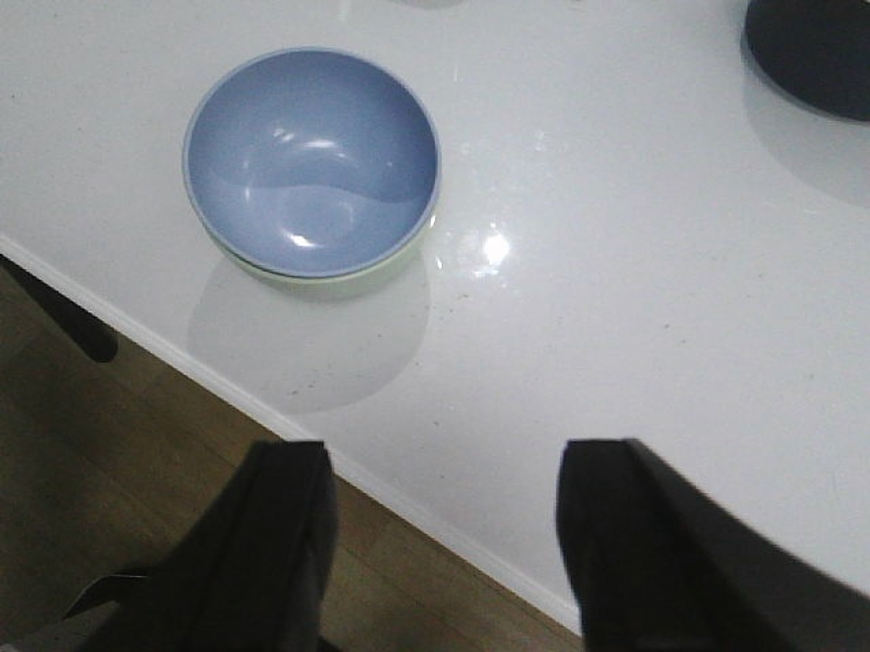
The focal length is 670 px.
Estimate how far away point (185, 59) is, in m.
0.496
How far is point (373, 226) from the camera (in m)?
0.412
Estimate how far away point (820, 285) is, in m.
0.404
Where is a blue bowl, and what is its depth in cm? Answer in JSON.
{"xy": [313, 148], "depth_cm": 42.1}
